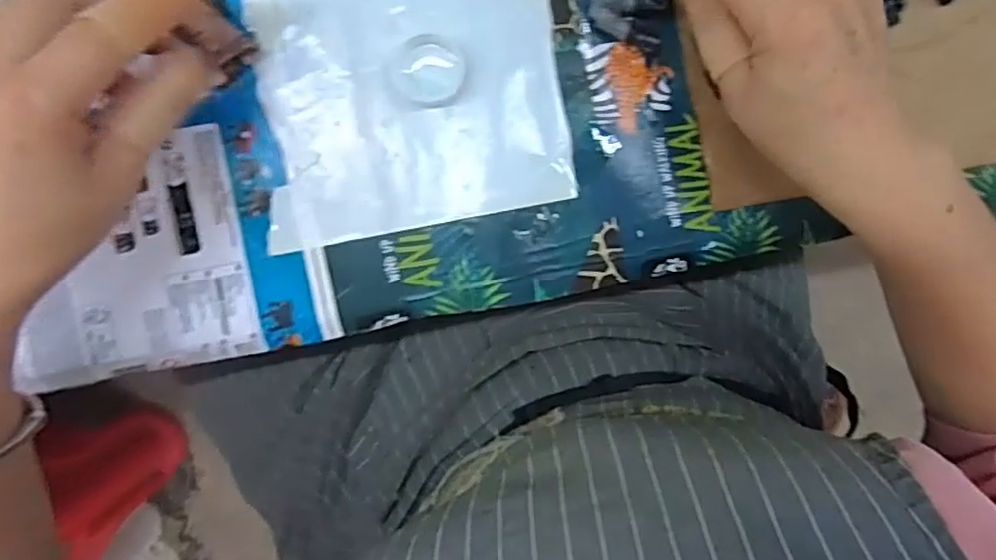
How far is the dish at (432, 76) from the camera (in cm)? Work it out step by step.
Endpoints: (388, 71), (466, 71)
True span ~ 3.7 cm
Span in pixels = 466 - 388 = 78 px
Focal length ~ 660 px
Depth = focal length * true span / span in pixels = 660 * 3.7 / 78 = 31.3 cm
